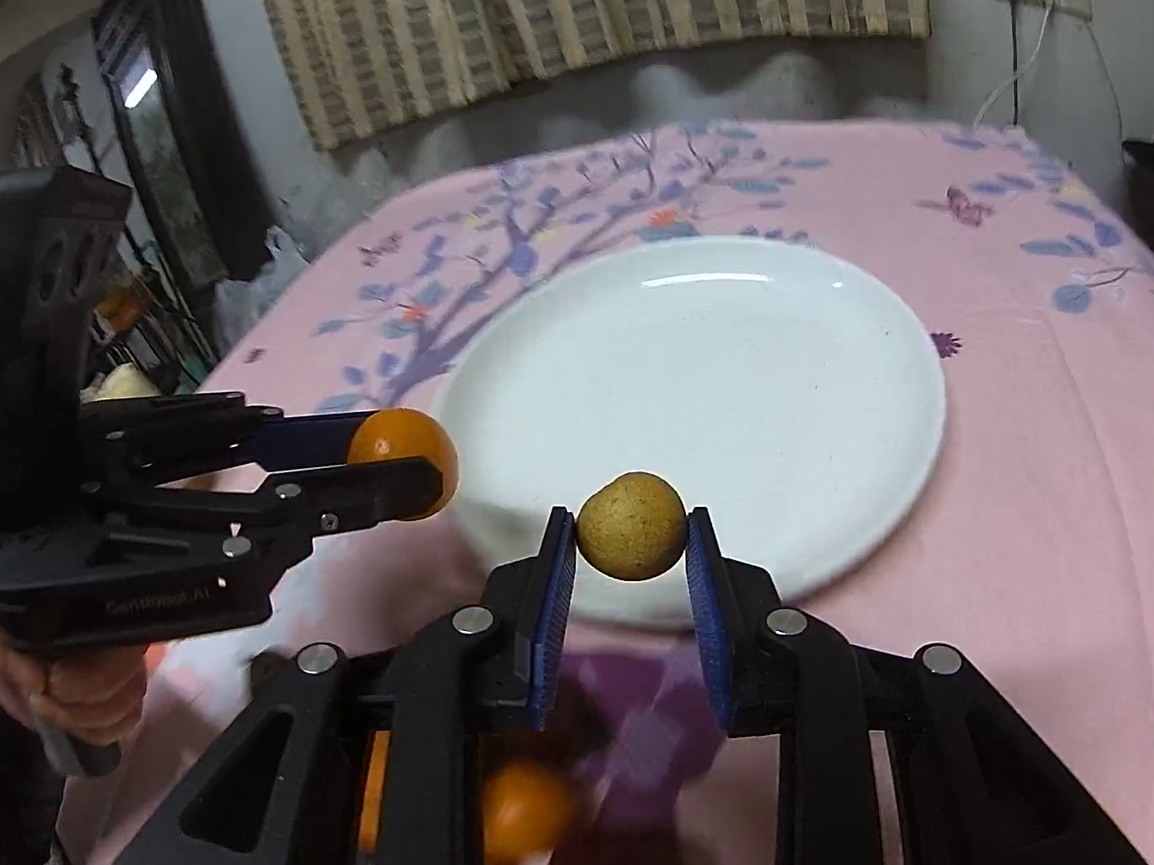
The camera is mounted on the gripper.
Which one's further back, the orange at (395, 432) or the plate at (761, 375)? The plate.
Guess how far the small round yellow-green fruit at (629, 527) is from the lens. 11.1 centimetres.
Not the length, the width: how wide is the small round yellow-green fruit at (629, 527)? 2.6 centimetres.
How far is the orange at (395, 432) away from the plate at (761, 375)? 18.8 centimetres.
